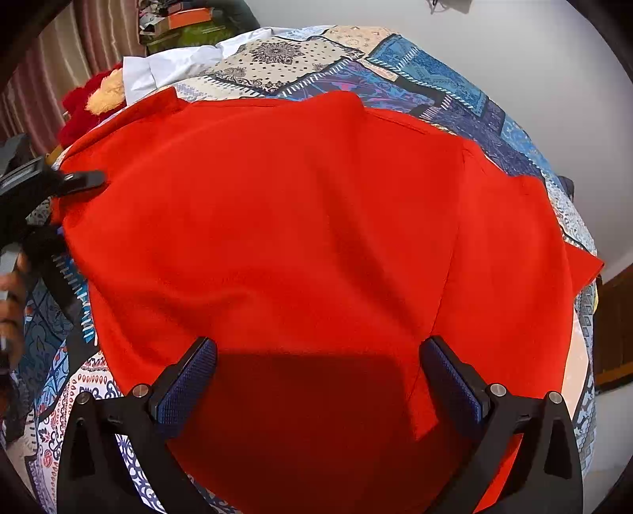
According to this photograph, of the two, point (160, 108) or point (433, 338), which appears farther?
point (160, 108)

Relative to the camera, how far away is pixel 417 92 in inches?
13.21

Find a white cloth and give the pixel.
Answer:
(166, 71)

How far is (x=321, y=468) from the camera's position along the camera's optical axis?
83 mm

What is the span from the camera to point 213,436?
0.086m

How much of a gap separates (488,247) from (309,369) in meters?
0.127

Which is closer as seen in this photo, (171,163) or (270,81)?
(171,163)

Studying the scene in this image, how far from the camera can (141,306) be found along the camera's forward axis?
10.9 cm

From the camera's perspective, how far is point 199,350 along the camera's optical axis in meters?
0.089

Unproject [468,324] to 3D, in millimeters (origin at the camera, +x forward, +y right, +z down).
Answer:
(110, 79, 31)

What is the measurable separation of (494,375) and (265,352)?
4.85 inches

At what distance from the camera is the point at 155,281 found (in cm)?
11.4

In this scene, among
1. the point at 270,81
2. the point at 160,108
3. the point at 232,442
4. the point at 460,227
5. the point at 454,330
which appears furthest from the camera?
the point at 270,81

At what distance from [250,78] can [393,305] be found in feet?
1.310

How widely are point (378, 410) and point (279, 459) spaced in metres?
0.051

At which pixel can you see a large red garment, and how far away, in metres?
(301, 222), 0.127 metres

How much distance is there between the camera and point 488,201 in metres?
0.137

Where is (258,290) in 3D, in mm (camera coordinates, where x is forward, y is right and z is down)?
(115, -30, 11)

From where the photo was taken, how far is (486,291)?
0.384 feet
